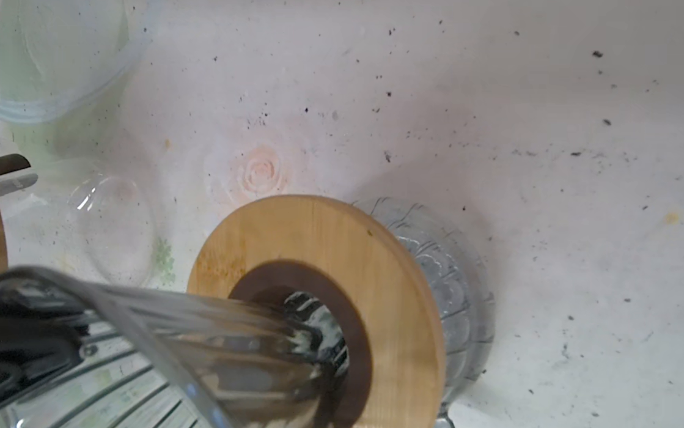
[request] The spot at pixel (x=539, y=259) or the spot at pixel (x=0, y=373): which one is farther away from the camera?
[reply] The spot at pixel (x=539, y=259).
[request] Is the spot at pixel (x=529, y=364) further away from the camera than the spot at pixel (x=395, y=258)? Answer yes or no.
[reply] Yes.
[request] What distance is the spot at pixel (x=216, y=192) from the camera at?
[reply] 28.9cm.
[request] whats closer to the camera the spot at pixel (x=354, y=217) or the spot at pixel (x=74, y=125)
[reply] The spot at pixel (x=354, y=217).
